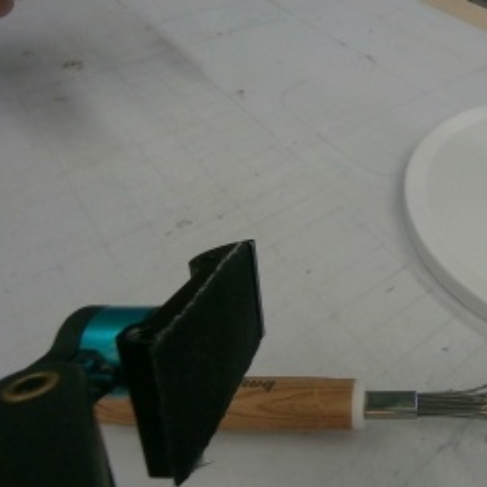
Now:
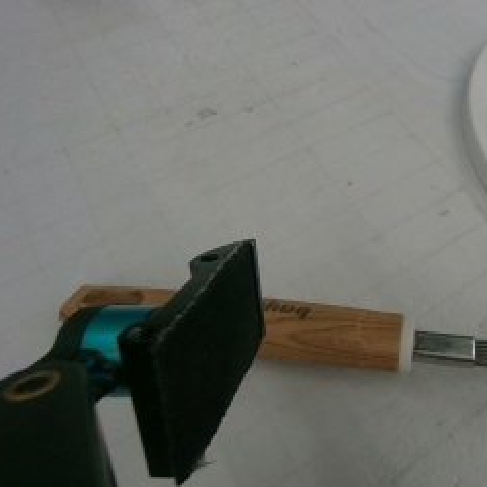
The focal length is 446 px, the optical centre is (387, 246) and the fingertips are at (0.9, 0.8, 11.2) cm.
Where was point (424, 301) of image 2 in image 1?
[377, 367]
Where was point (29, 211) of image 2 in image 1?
[27, 323]
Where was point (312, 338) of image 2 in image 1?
[276, 406]
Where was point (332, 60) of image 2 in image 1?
[290, 168]
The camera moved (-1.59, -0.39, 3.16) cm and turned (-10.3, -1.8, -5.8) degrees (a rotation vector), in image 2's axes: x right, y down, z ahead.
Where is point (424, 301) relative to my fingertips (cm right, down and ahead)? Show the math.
In image 1: (377, 367)
Lens distortion: small
Without the rotation = (377, 367) rotated by (10.3, 1.8, 5.8) degrees = (383, 283)
Parallax in x = 383 - 424 = -41 px
Pixels from centre = 383 - 387 = -4 px
Depth = (focal length × move right - pixels from centre × move ahead) / parallax = (446 × (-1.59) - (-4) × 3.16) / (-41) = (-709.14 - (-12.64)) / (-41) = -696.5 / (-41) = 17.0 cm
Right of the camera = (x - centre x) × depth / focal length = (424 - 387) × 17.0 / 446 = 1.4 cm
Down from the camera = (y - centre y) × depth / focal length = (301 - 246) × 17.0 / 446 = 2.1 cm
From the fingertips = (right, down, depth) - fingertips = (1.4, 2.1, 17.0) - (0.9, 0.8, 11.2) = (0.5, 1.3, 5.8) cm
If I closed now, would that point be between the fingertips? no
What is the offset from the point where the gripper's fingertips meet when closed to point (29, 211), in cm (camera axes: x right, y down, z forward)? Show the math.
In image 1: (27, 323)
Lens distortion: small, but the shift is too small to rely on once the turn is undone
Depth ≈ 18.2 cm
Right of the camera ≈ -14.8 cm
Down from the camera ≈ -1.4 cm
From the fingertips = (right, down, depth) - fingertips = (-14.8, -1.4, 18.2) - (0.9, 0.8, 11.2) = (-15.7, -2.2, 7.0) cm
If I closed now, would that point be between the fingertips? no
